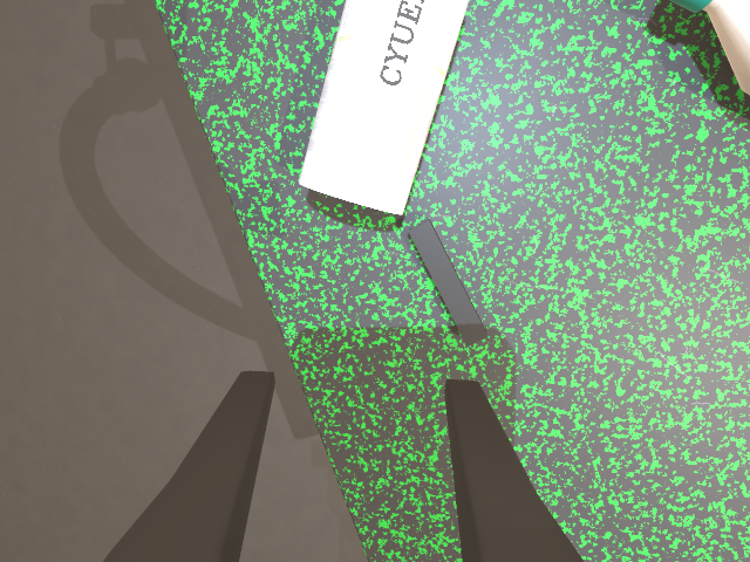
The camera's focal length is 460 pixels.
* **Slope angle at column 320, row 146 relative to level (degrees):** 37
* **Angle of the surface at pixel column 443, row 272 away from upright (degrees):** 90
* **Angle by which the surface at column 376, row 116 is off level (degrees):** 13
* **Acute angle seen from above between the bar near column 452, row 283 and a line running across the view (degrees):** 62
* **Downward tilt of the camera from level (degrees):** 77
